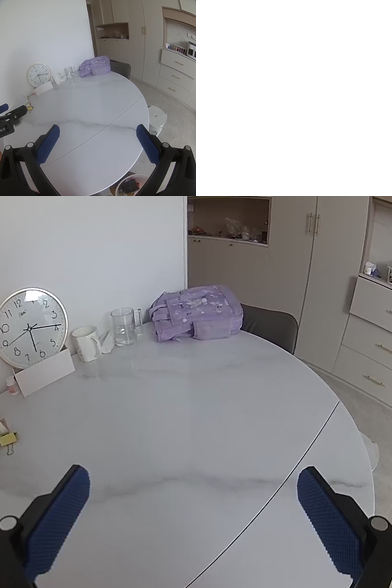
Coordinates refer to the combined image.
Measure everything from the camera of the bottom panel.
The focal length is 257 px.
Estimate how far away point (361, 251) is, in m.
1.288
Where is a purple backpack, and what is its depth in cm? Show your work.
Pixel: (197, 313)
Edge pixels: (151, 320), (242, 308)
Size in the image = √((242 − 151)² + (320 − 308)²) = 92 px
Physical size ≈ 33.7 cm
Depth = focal length × physical size / size in the image = 257 × 33.7 / 92 = 94.1 cm
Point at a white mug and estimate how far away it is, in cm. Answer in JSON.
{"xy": [85, 343], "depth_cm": 75.6}
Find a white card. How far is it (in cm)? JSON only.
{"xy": [44, 376], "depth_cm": 68.9}
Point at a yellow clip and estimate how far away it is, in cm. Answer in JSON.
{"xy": [7, 440], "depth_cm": 51.9}
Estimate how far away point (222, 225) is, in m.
2.176
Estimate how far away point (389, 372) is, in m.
1.577
